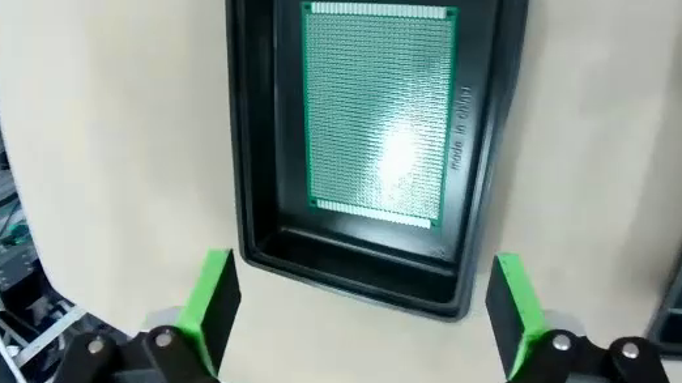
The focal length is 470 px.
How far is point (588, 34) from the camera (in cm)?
19.0
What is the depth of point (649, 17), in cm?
17.6
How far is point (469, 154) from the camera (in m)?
0.232
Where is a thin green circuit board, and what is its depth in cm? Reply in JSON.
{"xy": [378, 60], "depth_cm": 23.2}
